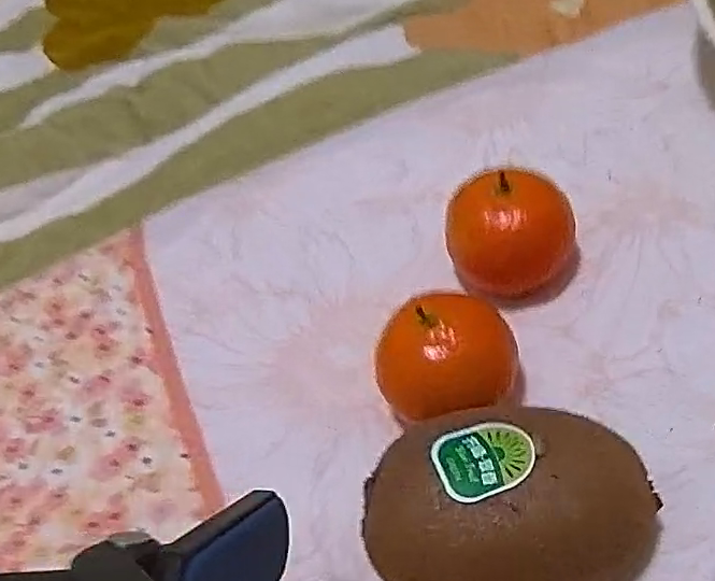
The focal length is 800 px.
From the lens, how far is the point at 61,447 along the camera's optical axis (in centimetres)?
24.3

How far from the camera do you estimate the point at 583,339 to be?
0.728ft

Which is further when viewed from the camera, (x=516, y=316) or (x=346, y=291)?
(x=346, y=291)

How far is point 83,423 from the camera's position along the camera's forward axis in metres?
0.247

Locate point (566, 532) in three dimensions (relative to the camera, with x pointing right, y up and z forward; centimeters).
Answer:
(4.2, -4.9, 15.4)

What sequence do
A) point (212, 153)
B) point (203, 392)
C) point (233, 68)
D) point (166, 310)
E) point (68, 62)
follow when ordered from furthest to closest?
point (68, 62) → point (233, 68) → point (212, 153) → point (166, 310) → point (203, 392)

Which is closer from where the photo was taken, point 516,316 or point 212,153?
point 516,316

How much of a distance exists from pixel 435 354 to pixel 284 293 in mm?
80

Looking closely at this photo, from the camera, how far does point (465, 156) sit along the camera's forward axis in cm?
28.6

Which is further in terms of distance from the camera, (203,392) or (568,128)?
(568,128)

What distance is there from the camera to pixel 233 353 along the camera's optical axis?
0.250 m

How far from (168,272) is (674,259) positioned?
172 millimetres

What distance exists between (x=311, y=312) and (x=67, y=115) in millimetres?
555

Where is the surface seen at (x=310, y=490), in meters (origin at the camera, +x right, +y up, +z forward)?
(-0.014, -0.053, 0.212)

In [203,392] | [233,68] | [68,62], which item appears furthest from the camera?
[68,62]

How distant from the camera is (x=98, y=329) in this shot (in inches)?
10.73

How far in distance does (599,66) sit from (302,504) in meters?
0.211

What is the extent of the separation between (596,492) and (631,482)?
0.011 meters

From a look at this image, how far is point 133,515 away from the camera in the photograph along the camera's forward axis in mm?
219

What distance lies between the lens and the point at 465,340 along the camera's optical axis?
0.199 meters

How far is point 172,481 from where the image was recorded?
22.4cm

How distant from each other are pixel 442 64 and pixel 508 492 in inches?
21.06

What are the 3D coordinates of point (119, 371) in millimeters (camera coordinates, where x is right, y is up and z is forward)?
(-79, -26, 257)
